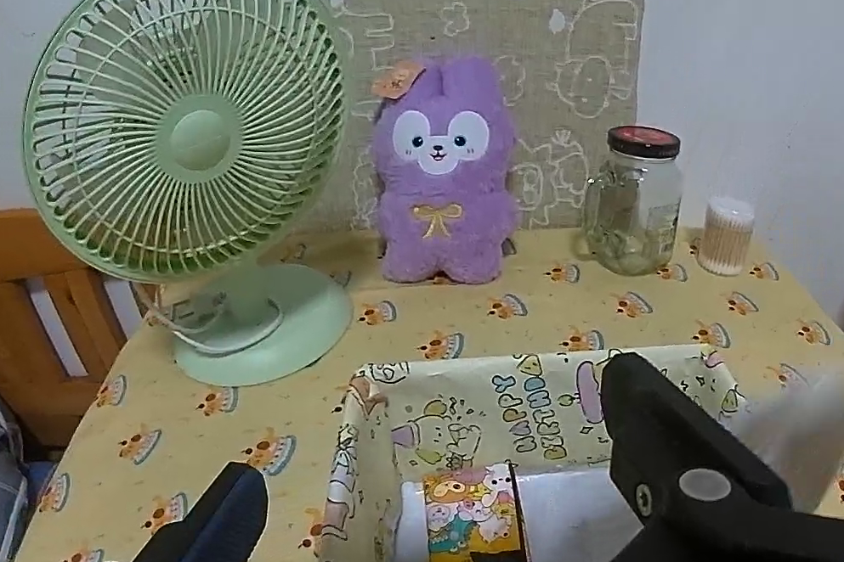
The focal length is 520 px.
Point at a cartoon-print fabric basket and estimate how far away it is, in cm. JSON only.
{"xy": [530, 411], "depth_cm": 27.7}
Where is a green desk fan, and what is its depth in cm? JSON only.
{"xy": [185, 112], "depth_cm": 24.0}
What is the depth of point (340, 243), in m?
0.575
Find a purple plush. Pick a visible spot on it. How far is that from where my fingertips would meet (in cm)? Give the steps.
Where the fingertips would meet: at (471, 456), depth ≈ 13.1 cm
Purple plush: at (445, 139), depth ≈ 46.4 cm
Forward = object depth - fingertip depth = 46.4 - 13.1 = 33.3 cm
Right of the fingertips ≈ -2.5 cm
Down from the fingertips ≈ -20.2 cm
Distance = sqrt(forward^2 + right^2 + down^2) = sqrt(33.3^2 + (-2.5)^2 + (-20.2)^2) = 39.0 cm
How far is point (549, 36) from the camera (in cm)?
48.7
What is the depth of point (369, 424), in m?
0.249
